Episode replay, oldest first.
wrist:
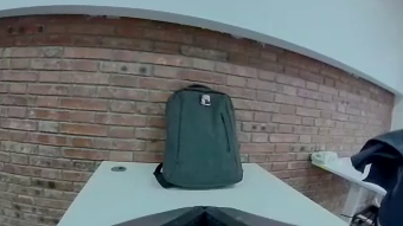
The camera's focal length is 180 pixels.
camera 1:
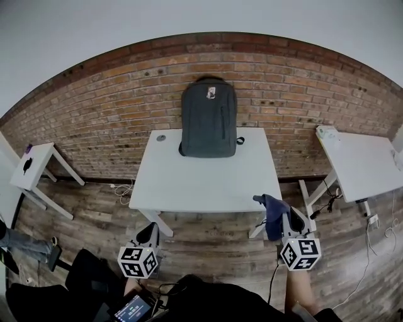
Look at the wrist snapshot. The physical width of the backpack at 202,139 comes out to 26.3 cm.
